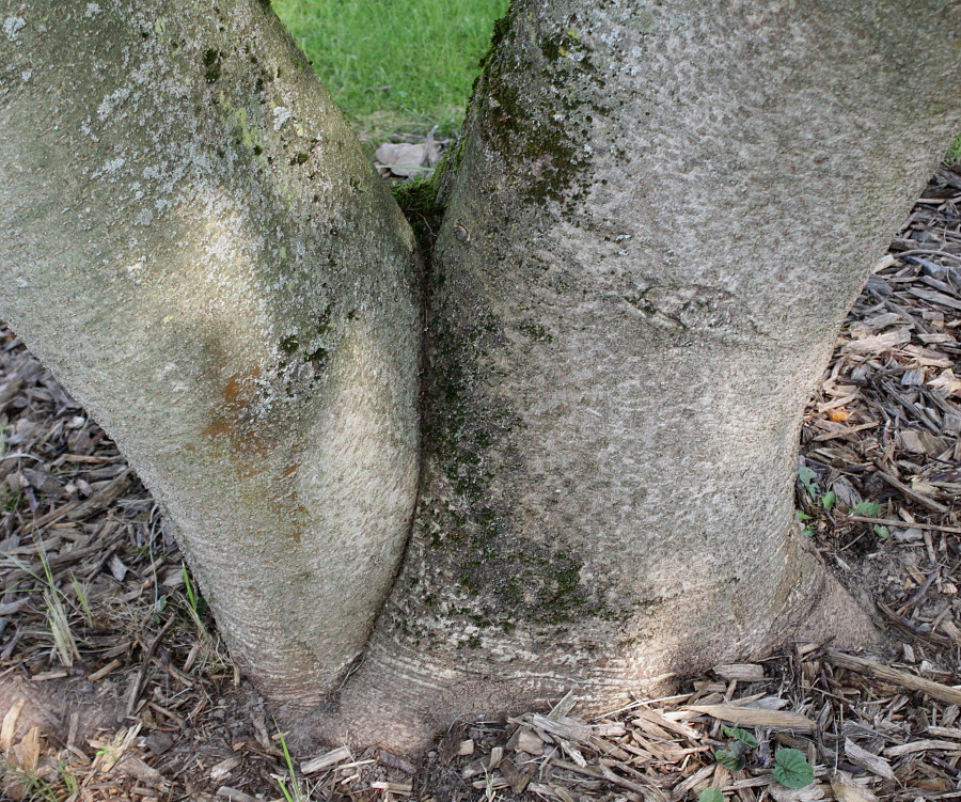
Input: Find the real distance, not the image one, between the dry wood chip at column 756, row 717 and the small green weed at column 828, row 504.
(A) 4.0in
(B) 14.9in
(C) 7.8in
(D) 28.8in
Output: C
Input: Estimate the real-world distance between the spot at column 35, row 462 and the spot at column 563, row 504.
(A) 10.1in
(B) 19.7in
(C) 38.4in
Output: B
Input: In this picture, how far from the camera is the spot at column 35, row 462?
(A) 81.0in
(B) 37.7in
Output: B
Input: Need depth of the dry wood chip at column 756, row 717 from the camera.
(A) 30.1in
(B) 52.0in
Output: A
